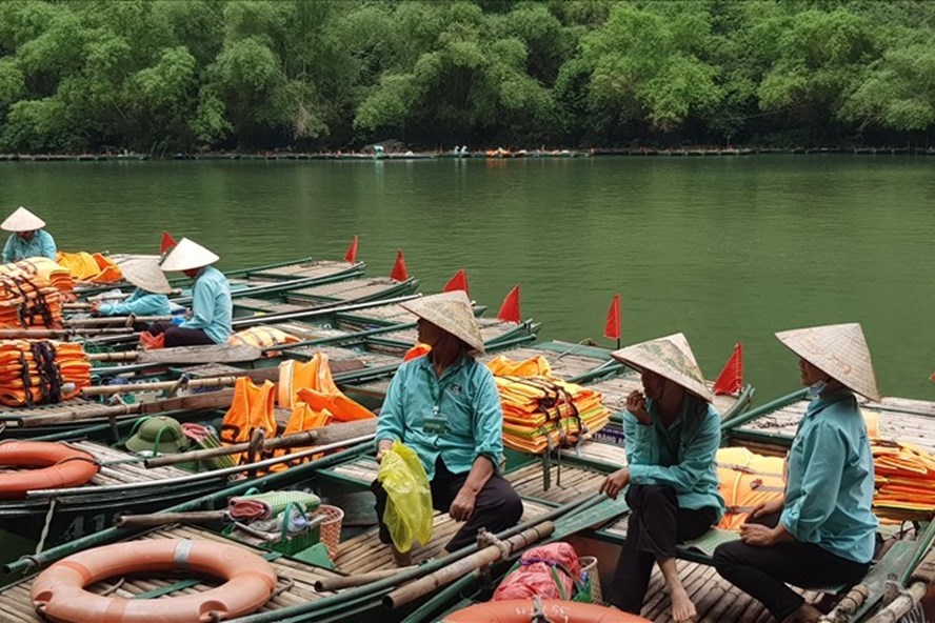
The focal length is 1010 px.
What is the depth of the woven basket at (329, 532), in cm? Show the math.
Endpoints: (337, 506), (330, 558)
Physical size ≈ 27.1 cm
Size in pixels = √((337 − 330)² + (558 − 506)²) = 52 px
Depth = focal length × physical size / size in pixels = 1010 × 27.1 / 52 = 526.4 cm
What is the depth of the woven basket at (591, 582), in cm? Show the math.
Endpoints: (593, 556), (588, 602)
Physical size ≈ 20.6 cm
Size in pixels = √((593 − 588)² + (602 − 556)²) = 46 px
Depth = focal length × physical size / size in pixels = 1010 × 20.6 / 46 = 452.3 cm
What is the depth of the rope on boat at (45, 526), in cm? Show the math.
Endpoints: (54, 499), (38, 554)
Physical size ≈ 30.8 cm
Size in pixels = √((54 − 38)² + (554 − 499)²) = 57 px
Depth = focal length × physical size / size in pixels = 1010 × 30.8 / 57 = 545.8 cm
